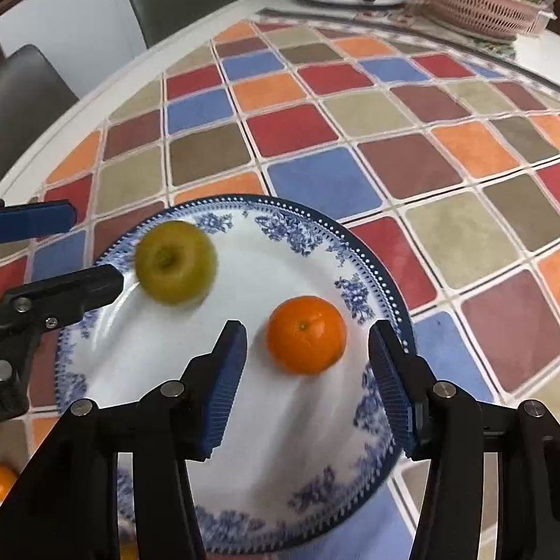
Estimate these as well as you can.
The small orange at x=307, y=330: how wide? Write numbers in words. four centimetres
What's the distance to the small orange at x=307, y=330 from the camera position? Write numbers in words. fourteen centimetres
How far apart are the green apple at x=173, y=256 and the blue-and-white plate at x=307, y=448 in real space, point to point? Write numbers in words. twelve centimetres
